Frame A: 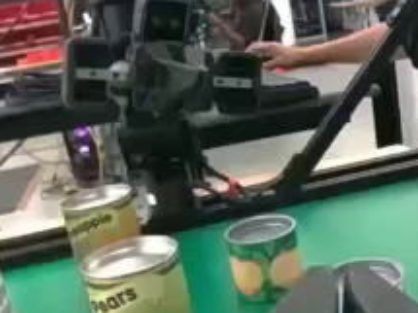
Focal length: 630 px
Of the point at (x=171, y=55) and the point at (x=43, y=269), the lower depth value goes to the point at (x=171, y=55).
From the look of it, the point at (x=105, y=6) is 65 cm from the camera.
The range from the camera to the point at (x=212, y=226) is 76 cm.
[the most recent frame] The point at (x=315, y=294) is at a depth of 9 cm.
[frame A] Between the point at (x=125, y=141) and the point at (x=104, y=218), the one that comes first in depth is the point at (x=104, y=218).
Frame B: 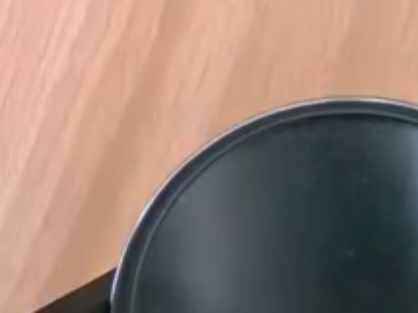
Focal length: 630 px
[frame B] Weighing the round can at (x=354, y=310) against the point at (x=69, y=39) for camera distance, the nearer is the round can at (x=354, y=310).
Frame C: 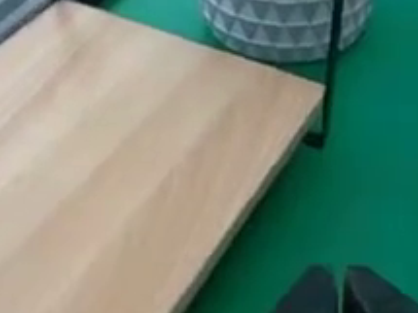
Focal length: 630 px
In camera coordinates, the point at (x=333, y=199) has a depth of 36 cm.
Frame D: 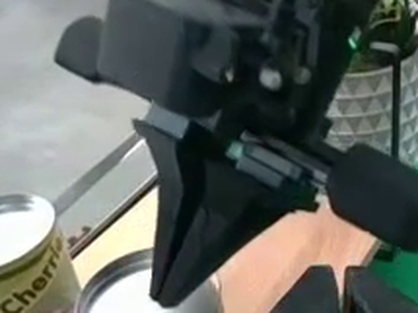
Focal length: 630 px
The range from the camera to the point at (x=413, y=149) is 55 cm.
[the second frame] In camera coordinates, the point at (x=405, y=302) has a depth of 8 cm.
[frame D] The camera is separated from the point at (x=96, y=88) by 291 cm.
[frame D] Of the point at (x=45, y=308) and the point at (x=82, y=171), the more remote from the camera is the point at (x=82, y=171).
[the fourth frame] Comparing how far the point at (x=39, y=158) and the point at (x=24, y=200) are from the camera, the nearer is the point at (x=24, y=200).
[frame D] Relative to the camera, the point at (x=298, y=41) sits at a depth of 22 cm.
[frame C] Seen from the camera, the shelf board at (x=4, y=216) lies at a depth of 31 cm.
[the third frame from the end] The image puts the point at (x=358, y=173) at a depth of 9 cm.
